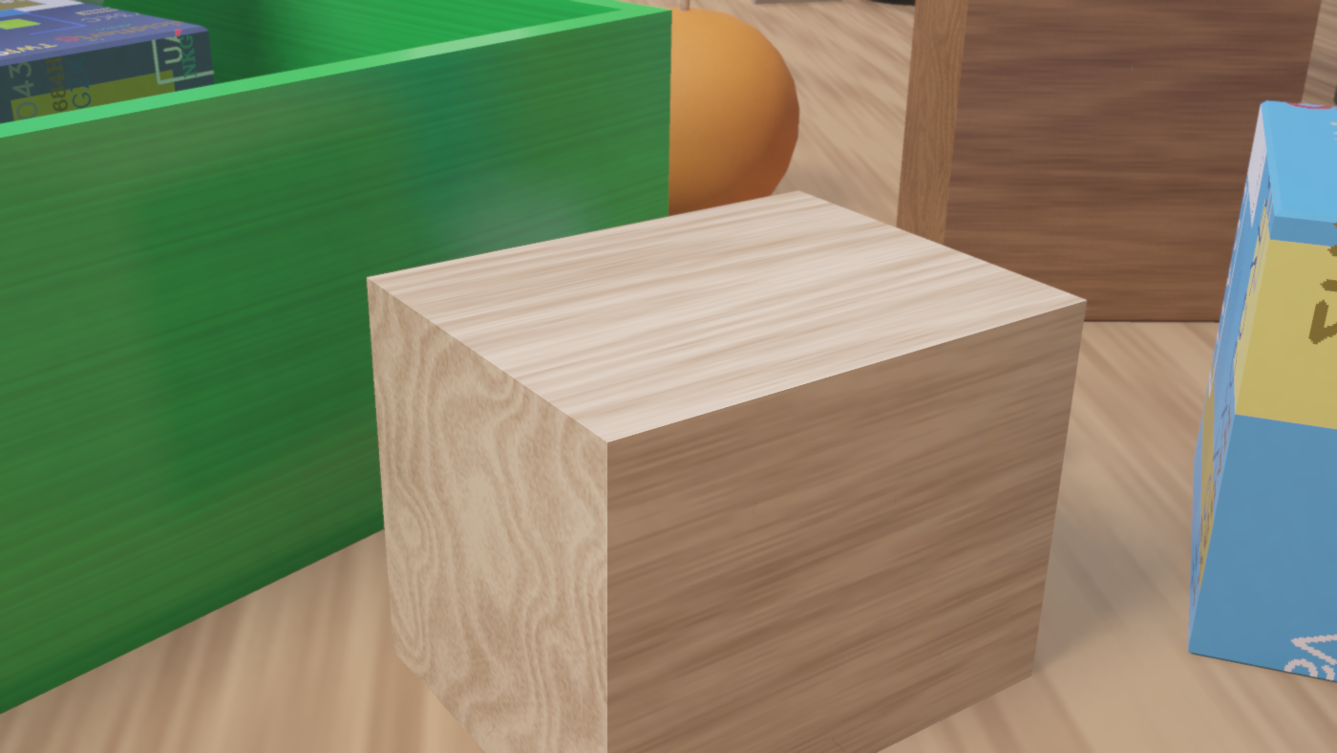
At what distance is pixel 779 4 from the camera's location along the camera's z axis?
70.4cm

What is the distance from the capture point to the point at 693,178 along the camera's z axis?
13.78 inches

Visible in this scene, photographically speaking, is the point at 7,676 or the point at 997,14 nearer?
the point at 7,676

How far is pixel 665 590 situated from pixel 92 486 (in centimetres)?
8.6

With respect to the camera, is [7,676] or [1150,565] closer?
[7,676]

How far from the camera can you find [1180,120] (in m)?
0.305

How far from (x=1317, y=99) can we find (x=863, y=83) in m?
0.168

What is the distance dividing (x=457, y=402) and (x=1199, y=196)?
0.676 ft

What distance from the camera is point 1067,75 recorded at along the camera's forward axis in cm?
30.0

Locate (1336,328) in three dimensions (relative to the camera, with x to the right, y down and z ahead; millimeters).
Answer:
(85, -6, 182)

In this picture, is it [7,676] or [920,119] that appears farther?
[920,119]

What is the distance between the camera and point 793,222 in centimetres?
20.4

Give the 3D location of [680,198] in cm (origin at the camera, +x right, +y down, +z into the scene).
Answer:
(0.3, -4.4, 35.4)

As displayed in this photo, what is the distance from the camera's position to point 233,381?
0.203 m

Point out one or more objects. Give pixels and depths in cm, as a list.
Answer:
- block (719,481): 15.1 cm

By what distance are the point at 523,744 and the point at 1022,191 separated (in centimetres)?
18.6

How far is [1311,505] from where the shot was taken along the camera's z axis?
191mm

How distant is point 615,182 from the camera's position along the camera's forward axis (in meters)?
0.255
